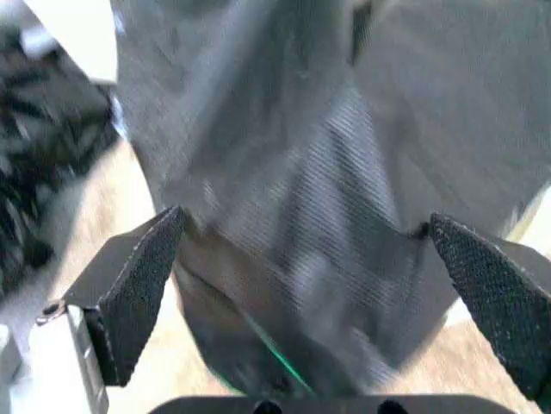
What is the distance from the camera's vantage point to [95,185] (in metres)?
0.725

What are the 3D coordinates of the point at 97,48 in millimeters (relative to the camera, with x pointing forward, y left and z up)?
(711, 449, 308)

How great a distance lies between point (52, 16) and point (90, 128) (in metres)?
0.202

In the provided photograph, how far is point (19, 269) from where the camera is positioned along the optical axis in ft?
2.124

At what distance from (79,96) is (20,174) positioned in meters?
0.201

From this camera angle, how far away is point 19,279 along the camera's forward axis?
649mm

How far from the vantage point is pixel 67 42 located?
70.5 cm

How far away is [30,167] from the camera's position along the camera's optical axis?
0.681 m

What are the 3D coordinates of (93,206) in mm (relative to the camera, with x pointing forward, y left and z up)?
(700, 452, 5)

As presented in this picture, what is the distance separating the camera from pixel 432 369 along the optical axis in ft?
1.147

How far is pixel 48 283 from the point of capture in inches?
25.49

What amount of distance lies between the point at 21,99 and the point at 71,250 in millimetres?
318

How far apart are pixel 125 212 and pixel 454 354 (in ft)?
2.200

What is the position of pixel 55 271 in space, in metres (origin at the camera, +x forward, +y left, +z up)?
(0.655, 0.514, -0.110)

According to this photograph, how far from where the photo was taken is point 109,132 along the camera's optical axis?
2.525 ft

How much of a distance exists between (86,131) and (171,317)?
0.488 metres

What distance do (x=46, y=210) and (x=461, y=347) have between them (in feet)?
2.920

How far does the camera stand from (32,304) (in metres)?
0.634
